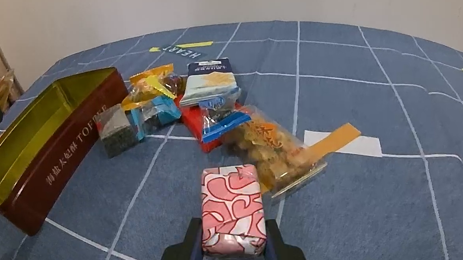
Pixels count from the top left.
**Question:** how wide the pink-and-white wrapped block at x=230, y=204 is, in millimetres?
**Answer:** roughly 30 millimetres

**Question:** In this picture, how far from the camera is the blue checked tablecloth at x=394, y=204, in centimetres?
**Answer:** roughly 15.2 centimetres

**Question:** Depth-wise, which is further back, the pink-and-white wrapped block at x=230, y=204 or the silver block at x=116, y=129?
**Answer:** the silver block

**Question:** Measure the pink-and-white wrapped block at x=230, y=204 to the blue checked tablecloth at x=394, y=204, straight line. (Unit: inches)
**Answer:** roughly 5.1 inches

